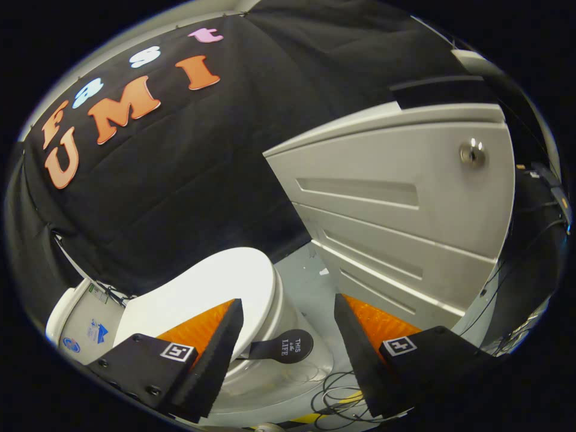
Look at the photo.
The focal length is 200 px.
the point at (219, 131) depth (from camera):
0.902 metres
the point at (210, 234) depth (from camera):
1.058 metres
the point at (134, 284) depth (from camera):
0.979 metres
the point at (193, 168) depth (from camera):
0.904 metres
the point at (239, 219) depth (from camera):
1.103 metres
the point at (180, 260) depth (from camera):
1.023 metres
